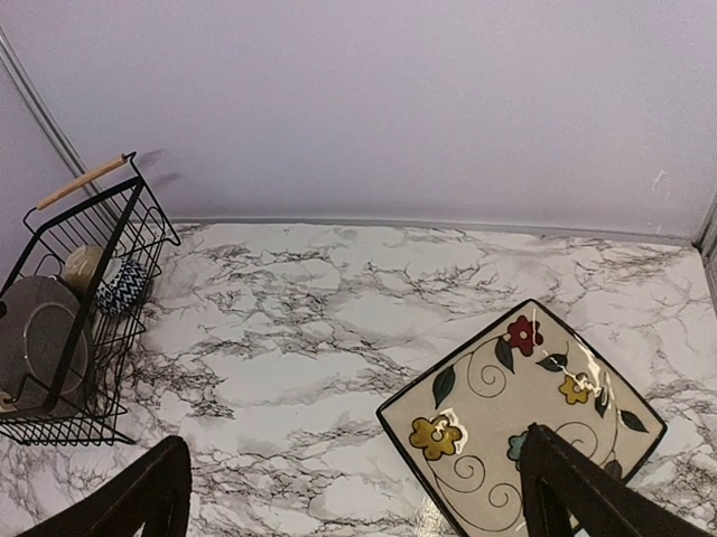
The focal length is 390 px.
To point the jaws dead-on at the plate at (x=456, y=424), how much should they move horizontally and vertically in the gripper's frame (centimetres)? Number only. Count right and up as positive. 10.2, -19.5
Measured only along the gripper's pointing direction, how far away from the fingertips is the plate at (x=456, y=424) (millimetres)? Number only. 174
